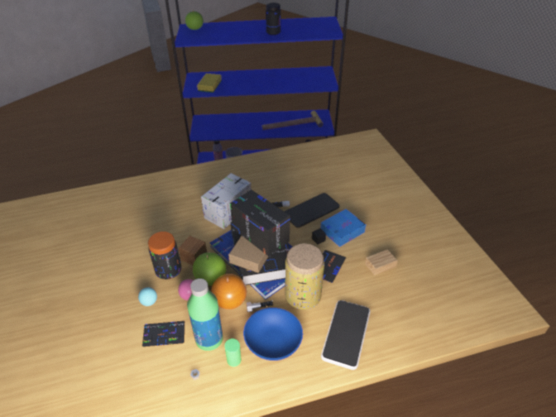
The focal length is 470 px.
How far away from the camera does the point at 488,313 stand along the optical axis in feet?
3.245

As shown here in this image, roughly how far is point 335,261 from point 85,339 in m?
0.571

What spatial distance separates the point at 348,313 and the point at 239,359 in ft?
0.814

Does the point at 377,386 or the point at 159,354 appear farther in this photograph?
the point at 377,386

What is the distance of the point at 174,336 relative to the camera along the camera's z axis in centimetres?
94.1

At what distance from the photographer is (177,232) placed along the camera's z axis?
45.68 inches

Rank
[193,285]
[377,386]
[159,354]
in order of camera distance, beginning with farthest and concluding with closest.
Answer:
[377,386], [159,354], [193,285]

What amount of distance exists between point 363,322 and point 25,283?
765mm

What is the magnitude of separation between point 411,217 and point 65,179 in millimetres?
1812

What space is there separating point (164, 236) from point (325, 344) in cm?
41.0

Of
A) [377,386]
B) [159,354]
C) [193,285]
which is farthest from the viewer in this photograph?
[377,386]

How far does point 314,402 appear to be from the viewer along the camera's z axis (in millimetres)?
1481

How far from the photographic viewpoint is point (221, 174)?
4.377 ft

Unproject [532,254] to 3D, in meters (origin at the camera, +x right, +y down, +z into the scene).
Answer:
(1.019, 0.185, 1.941)

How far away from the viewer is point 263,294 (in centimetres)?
101.0

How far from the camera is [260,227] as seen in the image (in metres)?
0.967

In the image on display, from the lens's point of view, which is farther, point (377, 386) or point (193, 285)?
point (377, 386)

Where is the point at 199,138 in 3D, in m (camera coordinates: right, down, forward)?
(-0.367, -0.327, 2.159)

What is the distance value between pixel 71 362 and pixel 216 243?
1.327ft

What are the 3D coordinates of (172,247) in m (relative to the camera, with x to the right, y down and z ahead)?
(-0.230, 0.086, 0.999)

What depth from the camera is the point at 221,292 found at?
0.949 meters

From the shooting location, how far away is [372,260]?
1064mm
